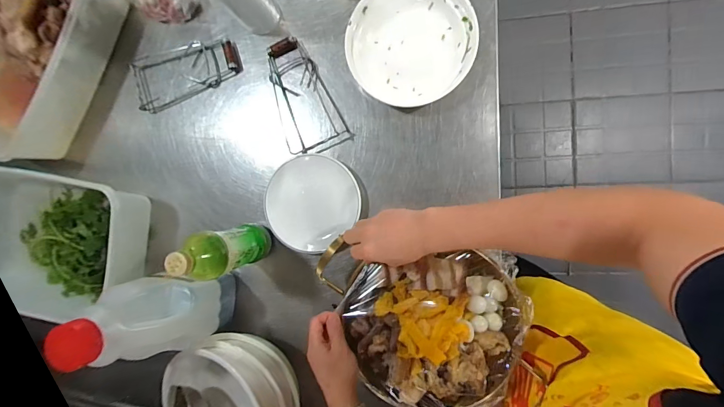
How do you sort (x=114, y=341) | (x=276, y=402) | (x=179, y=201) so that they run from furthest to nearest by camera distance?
(x=179, y=201), (x=276, y=402), (x=114, y=341)

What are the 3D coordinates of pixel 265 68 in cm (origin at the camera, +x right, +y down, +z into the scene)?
(-16.5, -23.1, 63.8)

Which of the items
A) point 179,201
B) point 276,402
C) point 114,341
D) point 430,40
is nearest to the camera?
point 114,341

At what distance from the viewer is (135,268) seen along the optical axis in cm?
65.6

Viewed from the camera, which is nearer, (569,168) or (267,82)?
(267,82)

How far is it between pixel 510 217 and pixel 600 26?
1.256m

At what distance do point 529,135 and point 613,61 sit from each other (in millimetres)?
365

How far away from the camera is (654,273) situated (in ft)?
1.008

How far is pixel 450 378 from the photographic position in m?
0.549

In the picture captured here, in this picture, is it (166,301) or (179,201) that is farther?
(179,201)

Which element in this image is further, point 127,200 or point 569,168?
point 569,168

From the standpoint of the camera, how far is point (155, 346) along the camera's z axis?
509mm

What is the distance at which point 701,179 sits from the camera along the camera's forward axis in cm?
121.1

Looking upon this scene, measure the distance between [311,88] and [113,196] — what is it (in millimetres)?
364

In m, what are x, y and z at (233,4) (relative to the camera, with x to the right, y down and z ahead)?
(-0.195, -0.302, 0.566)

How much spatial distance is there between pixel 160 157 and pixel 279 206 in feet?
0.855

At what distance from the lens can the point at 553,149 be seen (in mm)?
1305

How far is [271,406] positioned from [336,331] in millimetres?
136

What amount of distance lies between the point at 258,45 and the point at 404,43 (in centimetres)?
25.1

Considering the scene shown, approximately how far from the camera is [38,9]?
58.5 cm

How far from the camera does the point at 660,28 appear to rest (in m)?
1.243

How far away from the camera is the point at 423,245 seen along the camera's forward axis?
471 mm

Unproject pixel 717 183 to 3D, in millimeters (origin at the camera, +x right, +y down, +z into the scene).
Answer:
(1142, -63, 1202)
